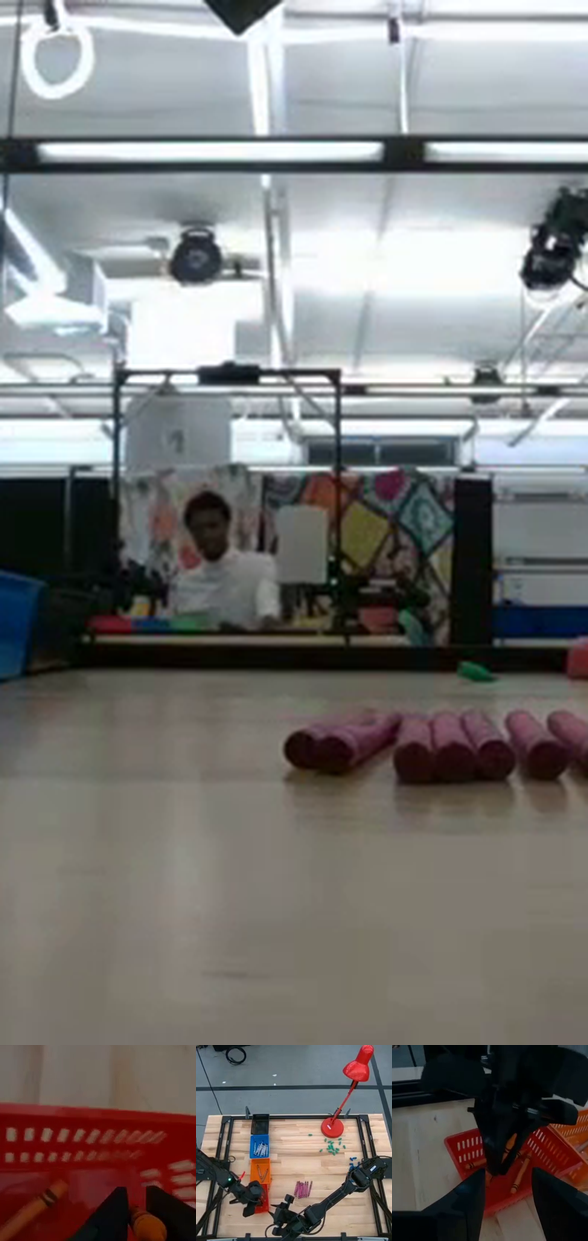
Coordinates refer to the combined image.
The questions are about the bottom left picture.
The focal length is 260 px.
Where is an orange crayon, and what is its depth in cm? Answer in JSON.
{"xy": [145, 1229], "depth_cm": 7.3}
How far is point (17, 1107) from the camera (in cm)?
9.7
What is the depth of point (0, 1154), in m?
0.12
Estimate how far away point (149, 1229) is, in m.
0.07
